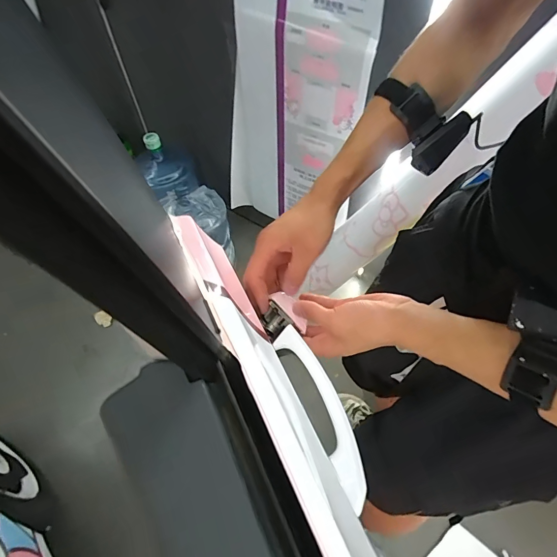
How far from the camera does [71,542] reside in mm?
1096

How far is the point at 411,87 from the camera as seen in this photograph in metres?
0.38

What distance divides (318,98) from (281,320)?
816 mm

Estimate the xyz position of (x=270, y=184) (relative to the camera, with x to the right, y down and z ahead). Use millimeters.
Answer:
(-35, -407, 1597)

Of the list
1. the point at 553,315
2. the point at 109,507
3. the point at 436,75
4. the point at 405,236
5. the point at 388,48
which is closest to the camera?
the point at 553,315

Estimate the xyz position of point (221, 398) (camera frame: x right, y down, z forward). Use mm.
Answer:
(-40, 85, 259)

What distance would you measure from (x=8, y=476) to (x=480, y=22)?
1.39 m

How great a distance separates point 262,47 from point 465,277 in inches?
45.84

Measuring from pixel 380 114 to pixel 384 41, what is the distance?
0.64 meters

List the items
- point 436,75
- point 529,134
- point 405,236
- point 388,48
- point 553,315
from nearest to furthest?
point 553,315 → point 529,134 → point 436,75 → point 405,236 → point 388,48

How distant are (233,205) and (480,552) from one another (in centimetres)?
145.2

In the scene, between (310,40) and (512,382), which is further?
(310,40)

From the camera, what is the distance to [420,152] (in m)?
0.41

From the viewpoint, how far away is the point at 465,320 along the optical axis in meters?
0.35

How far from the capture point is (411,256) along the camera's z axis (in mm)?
484

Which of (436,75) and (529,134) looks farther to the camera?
(436,75)

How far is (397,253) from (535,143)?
227 mm

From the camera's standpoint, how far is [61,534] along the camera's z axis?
110.1 centimetres

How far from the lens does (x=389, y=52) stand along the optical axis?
0.92m

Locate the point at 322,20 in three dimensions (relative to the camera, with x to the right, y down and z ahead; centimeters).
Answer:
(10.7, -63.6, 90.8)

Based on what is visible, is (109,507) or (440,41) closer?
(440,41)

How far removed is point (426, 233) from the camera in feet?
1.52

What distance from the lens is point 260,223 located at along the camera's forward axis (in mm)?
1666
